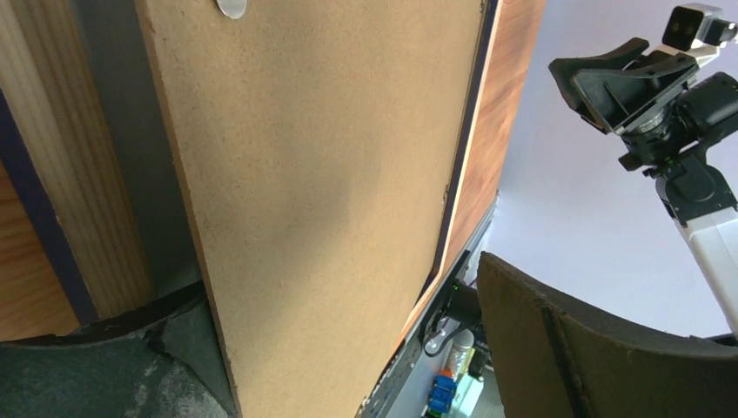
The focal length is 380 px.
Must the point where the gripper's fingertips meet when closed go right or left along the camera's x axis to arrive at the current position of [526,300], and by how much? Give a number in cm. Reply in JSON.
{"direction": "right", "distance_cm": 4.2}

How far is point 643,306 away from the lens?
31.21 inches

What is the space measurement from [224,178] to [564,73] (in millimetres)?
432

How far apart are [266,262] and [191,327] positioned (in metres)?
0.045

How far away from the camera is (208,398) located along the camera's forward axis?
92 millimetres

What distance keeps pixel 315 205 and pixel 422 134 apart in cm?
13.8

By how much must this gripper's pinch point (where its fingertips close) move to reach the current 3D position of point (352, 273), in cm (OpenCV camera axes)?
(-1.2, 1.7, 6.6)

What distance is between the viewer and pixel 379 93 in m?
0.176

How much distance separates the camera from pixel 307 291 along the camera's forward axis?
0.165m

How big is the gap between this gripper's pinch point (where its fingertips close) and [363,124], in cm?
6.0

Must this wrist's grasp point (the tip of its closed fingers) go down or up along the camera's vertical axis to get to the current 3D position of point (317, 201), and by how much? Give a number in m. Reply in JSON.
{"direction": "up", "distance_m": 0.022}

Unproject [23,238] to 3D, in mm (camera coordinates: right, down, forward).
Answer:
(-87, 6, 92)

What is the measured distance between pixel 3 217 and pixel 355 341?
0.701 feet

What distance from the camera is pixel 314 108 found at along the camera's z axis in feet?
0.421

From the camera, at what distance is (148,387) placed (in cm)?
6.7

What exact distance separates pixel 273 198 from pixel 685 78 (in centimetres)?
46.7

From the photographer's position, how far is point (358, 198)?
18.9 centimetres

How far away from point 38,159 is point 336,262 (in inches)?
4.83

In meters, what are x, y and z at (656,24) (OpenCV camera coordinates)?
(0.423, -0.283, 0.560)

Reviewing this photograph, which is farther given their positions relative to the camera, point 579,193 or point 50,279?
point 579,193

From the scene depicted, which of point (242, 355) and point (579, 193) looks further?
point (579, 193)

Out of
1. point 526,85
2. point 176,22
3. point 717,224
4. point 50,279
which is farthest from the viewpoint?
point 526,85

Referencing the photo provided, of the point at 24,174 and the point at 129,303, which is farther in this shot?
the point at 129,303

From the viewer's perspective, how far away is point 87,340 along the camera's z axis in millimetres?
61

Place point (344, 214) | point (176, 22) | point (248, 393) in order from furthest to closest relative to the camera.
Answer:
point (344, 214) > point (248, 393) > point (176, 22)

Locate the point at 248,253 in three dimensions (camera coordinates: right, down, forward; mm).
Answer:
(-39, 13, 114)

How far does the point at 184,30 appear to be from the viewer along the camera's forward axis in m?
0.074
